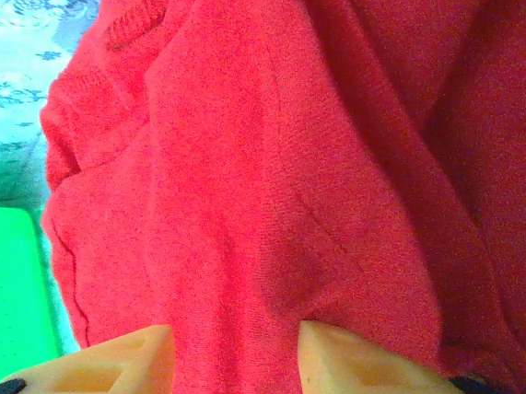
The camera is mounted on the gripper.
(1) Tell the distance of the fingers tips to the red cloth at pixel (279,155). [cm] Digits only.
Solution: 4.9
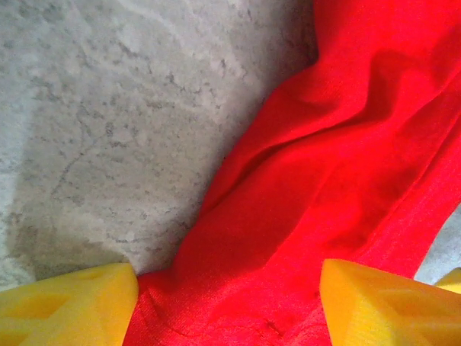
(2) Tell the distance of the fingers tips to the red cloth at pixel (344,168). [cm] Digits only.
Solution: 5.6
